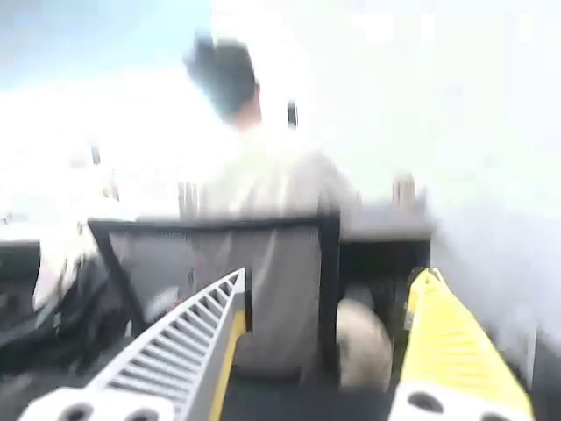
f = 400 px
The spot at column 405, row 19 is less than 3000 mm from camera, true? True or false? True.
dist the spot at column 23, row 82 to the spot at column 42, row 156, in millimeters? 494 mm.
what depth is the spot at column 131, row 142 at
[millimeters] 2553 mm.
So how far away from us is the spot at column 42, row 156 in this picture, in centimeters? 257.2 cm.
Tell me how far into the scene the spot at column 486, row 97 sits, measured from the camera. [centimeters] 149.6 cm.
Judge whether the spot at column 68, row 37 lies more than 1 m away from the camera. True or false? True.
